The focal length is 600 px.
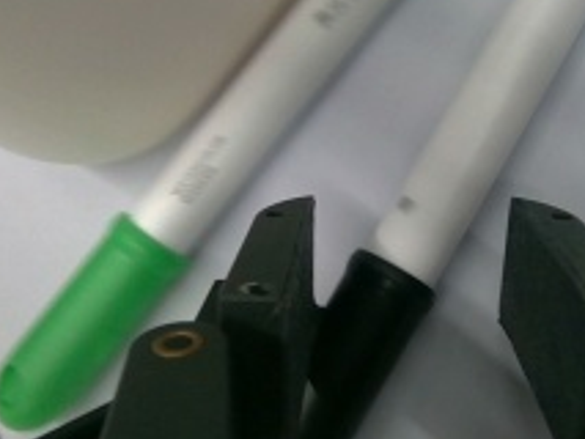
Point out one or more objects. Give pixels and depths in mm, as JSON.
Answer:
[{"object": "green marker", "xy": [237, 146], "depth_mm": 125}, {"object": "black marker", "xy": [484, 105], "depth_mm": 113}]

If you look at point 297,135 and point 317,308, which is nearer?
point 317,308

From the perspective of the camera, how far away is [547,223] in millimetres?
81

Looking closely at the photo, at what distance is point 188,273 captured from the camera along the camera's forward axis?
13.4 cm

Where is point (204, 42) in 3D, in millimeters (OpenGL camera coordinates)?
(-17, 36, -121)

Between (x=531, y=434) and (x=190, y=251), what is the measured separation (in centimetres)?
7.5

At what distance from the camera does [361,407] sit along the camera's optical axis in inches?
4.33

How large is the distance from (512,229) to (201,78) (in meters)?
0.073

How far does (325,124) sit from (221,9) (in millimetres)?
33

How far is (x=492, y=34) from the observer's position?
0.383ft

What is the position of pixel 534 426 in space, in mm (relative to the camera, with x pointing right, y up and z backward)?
(43, -37, -104)

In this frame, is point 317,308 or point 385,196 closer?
point 317,308

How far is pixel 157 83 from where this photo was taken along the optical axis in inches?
4.76

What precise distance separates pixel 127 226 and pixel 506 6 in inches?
3.64

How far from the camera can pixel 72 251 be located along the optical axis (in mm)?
146

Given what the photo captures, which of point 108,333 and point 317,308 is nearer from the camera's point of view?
point 317,308

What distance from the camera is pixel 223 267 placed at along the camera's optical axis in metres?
0.132

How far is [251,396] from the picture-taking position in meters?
0.074
